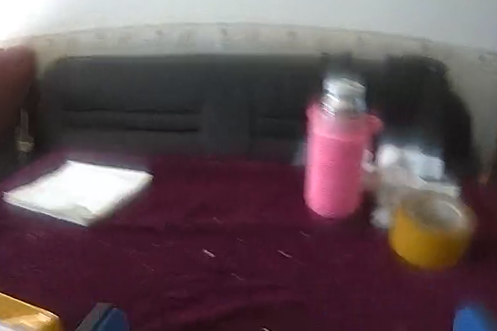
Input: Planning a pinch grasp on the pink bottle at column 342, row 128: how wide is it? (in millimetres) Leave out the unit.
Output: 82
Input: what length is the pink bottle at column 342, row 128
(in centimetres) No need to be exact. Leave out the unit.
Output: 19
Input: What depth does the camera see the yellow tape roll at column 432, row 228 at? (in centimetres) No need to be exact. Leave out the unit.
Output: 45
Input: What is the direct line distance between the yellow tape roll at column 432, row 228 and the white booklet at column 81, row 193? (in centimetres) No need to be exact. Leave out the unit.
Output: 50
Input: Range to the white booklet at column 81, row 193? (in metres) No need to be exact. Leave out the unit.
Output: 0.55
